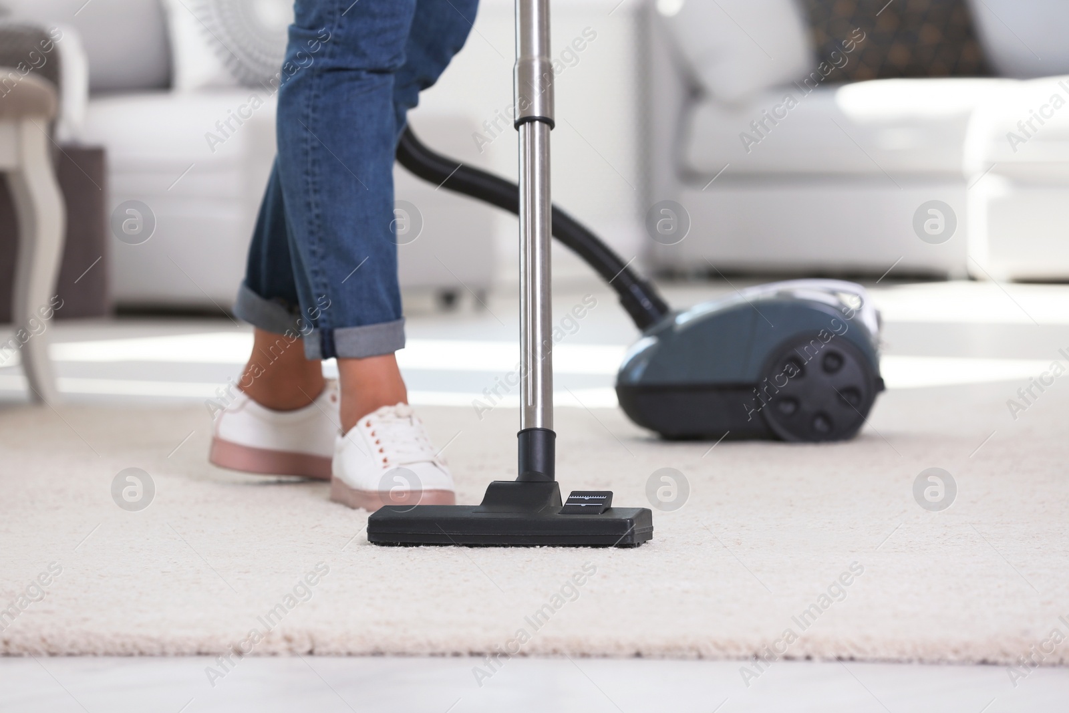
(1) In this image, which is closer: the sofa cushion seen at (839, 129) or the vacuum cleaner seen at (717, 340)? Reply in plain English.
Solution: the vacuum cleaner
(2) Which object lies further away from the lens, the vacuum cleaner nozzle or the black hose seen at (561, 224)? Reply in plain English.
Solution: The black hose, by depth.
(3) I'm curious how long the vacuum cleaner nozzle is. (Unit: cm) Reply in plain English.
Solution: close to 25 centimeters
